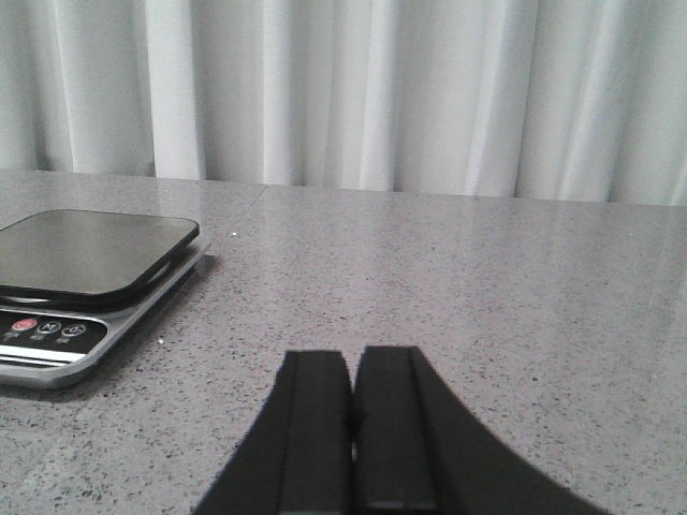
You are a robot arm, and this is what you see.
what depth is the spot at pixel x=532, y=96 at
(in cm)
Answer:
68.4 centimetres.
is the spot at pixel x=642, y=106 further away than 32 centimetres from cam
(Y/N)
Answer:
Y.
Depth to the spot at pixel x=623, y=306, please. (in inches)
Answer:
15.8 inches.
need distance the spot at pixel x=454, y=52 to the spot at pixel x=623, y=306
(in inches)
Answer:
15.8 inches.
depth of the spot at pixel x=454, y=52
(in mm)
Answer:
669 millimetres.
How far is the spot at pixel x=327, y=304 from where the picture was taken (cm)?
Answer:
38.4 centimetres.
